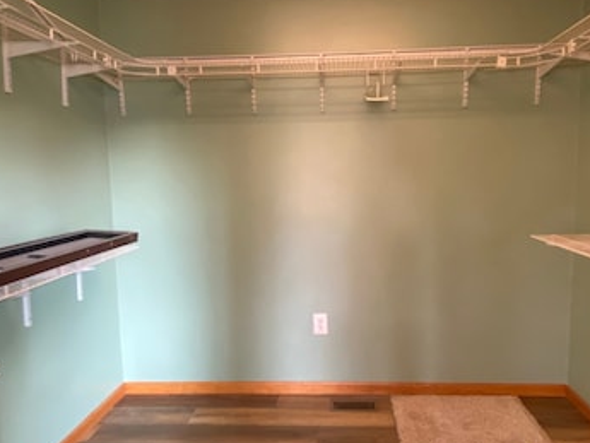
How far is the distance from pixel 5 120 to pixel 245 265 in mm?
1355

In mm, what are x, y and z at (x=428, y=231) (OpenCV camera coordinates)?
(773, 59, 2567)

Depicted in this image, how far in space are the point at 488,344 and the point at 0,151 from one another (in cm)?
261

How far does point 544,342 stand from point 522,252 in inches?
21.9

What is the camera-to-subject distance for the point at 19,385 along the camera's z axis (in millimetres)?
1997

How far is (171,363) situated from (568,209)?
8.16 ft

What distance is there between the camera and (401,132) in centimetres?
254

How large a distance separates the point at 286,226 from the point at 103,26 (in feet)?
5.04

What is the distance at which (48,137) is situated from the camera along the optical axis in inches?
86.0

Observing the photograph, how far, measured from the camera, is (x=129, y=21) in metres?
2.63

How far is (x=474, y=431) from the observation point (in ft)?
7.40

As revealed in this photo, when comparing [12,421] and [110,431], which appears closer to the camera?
[12,421]

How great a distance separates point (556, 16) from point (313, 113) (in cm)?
142

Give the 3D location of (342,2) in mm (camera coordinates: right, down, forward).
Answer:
(271, -1197, 2477)

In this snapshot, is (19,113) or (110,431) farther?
(110,431)

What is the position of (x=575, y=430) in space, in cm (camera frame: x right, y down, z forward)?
(144, 107, 226)

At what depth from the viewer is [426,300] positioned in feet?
8.55

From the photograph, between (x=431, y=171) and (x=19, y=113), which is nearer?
(x=19, y=113)

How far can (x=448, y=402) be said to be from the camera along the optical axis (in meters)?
2.54

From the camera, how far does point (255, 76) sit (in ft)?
8.35

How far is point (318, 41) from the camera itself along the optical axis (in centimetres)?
250
